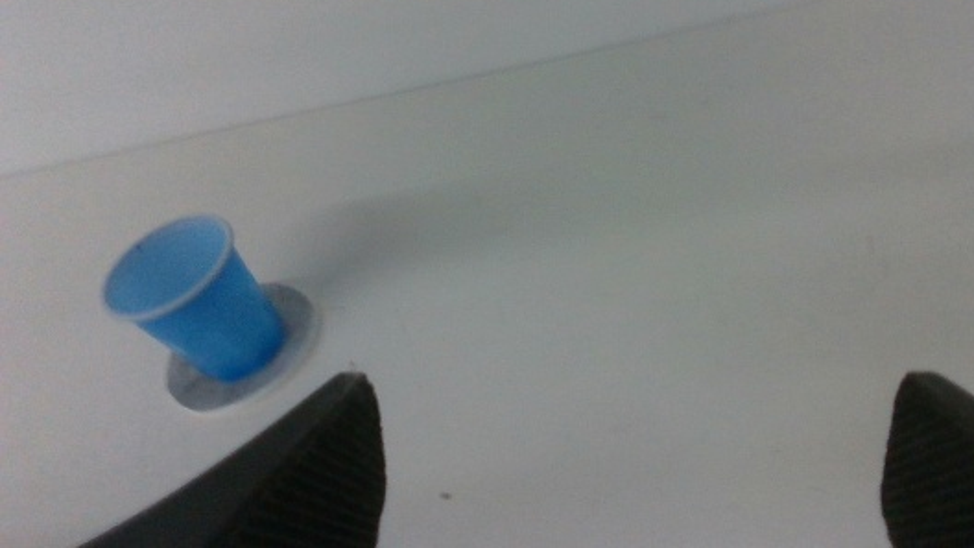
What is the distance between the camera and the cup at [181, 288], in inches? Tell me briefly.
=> In camera coordinates, the cup at [181, 288] has a depth of 17.3 inches.
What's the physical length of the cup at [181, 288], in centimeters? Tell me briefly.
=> Based on the photo, the length of the cup at [181, 288] is estimated at 9.2 centimeters.
